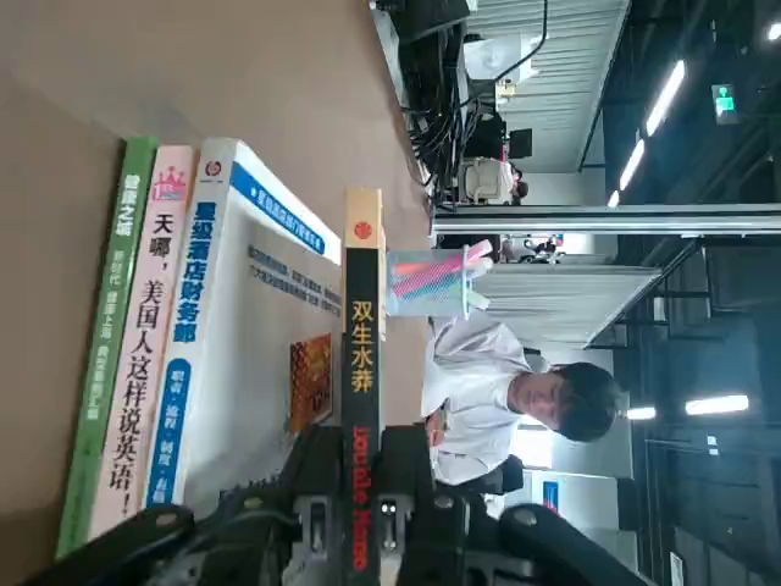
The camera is 0.143 meters above the tabletop.
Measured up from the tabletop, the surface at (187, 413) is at 0.042 meters.
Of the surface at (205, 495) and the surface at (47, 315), the surface at (47, 315) is lower.
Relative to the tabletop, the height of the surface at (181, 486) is 0.043 meters.
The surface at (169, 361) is 0.033 meters above the tabletop.
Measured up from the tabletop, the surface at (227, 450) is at 0.044 meters.
